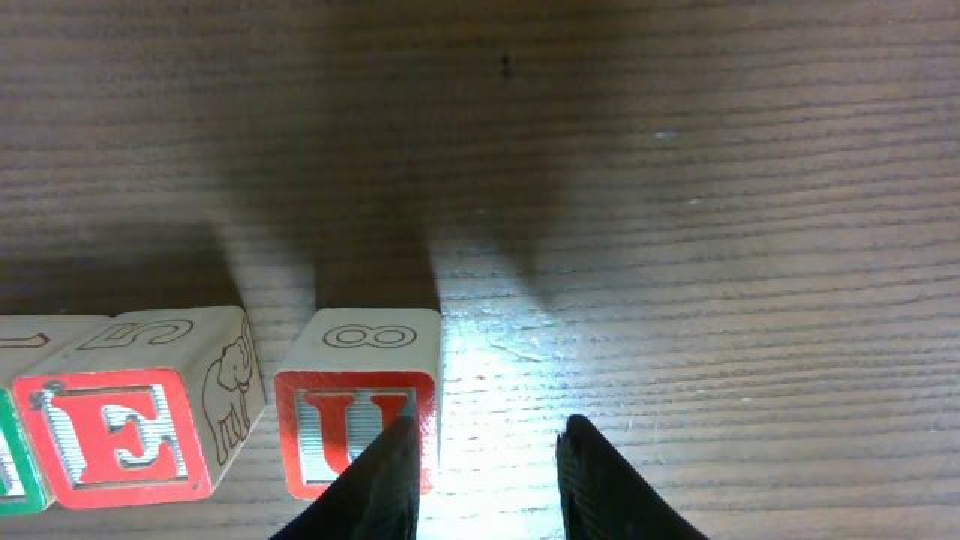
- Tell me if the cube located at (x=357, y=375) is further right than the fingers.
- nope
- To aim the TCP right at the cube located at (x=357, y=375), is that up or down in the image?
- up
